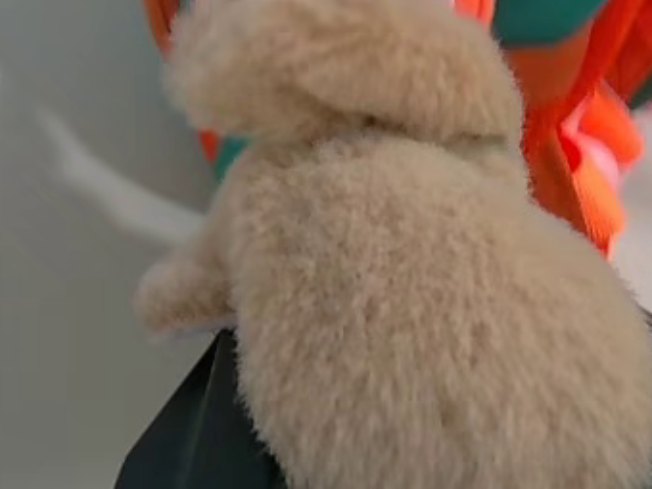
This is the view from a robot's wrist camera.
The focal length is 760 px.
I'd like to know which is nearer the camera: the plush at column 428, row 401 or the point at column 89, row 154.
the plush at column 428, row 401
